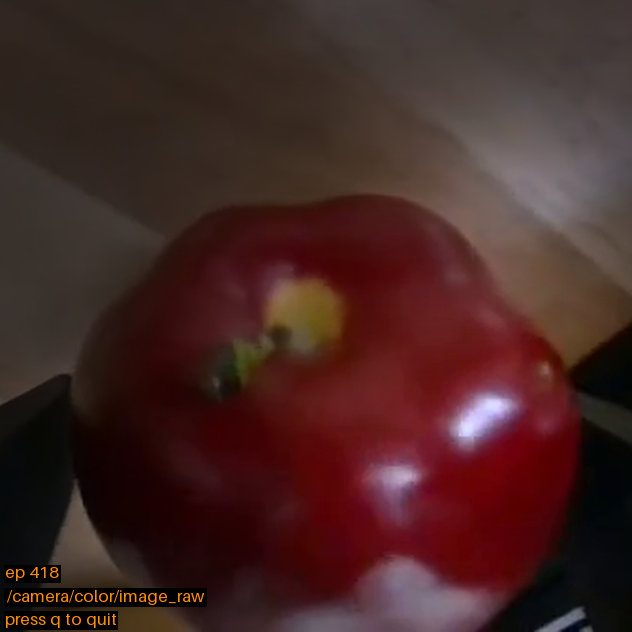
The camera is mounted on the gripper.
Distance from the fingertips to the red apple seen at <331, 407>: 3.8 cm.
